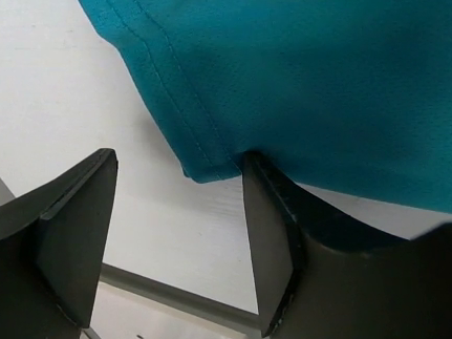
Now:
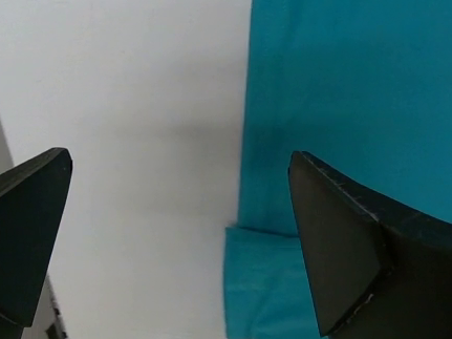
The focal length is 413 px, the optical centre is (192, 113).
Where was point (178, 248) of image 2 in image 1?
[111, 136]
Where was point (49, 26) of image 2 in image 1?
out of view
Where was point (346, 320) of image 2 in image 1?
on the gripper
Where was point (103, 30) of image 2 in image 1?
out of view
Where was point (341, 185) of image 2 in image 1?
on the gripper
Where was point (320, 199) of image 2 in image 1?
on the gripper
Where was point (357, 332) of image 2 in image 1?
on the gripper
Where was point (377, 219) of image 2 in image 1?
on the gripper
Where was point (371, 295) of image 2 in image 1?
on the gripper
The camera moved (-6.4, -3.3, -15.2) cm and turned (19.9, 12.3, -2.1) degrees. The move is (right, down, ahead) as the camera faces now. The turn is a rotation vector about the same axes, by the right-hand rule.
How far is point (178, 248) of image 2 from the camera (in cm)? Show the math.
In image 1: (111, 136)
Lens distortion: small
Corrected for the turn = (111, 136) rotated by (-19.9, -12.3, 2.1) degrees = (-3, 292)
Disparity in x = -3 − 178 = -181 px
Pixels from centre = -3 − 192 = -195 px
Depth = (focal length × move right − pixels from centre × move ahead) / disparity = (413 × (-6.4) − (-195) × (-15.2)) / (-181) = (-2643.2 − 2964) / (-181) = -5607.2 / (-181) = 31.0 cm
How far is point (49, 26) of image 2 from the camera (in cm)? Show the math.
In image 1: out of view, so can't triangulate
Depth by eye ≈ 27.8 cm
